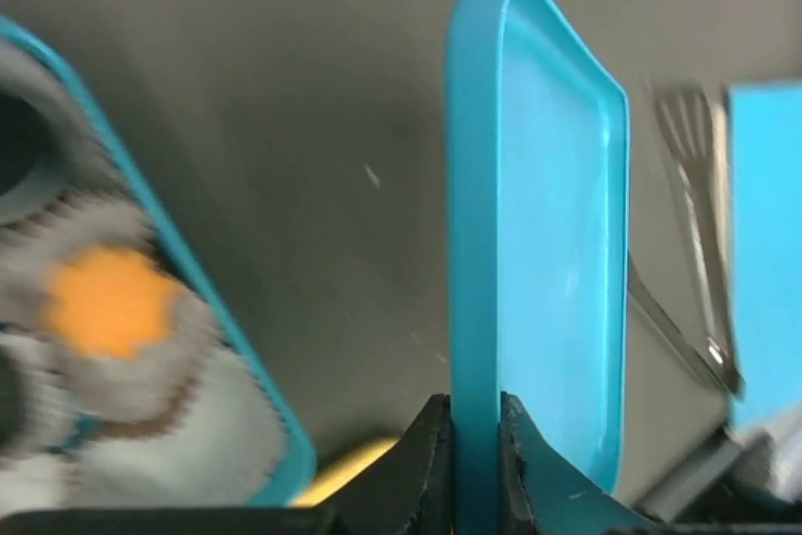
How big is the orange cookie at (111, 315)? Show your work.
Actual span ≈ 4.1 cm
Opposite edges: (104, 358), (123, 249)
Apparent span = √((123 − 104)² + (358 − 249)²) = 111 px
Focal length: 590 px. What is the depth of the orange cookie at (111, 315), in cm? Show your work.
Depth = focal length × actual span / apparent span = 590 × 4.1 / 111 = 21.8 cm
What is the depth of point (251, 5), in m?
0.246
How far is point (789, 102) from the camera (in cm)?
50.7
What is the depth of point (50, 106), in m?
0.184
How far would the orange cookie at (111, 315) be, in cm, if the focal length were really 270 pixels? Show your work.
Depth = focal length × actual span / apparent span = 270 × 4.1 / 111 = 10.0 cm
